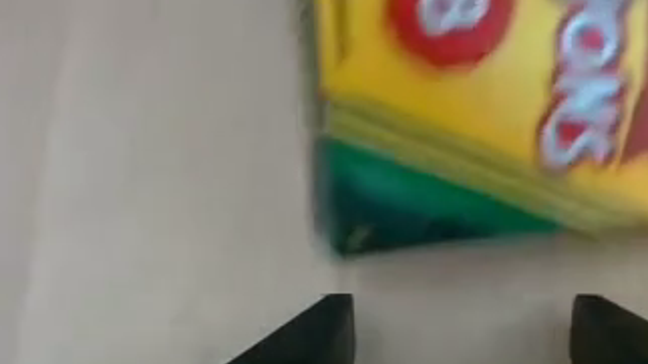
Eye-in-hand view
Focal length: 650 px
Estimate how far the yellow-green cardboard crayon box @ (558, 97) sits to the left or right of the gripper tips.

Right: 1.4 cm

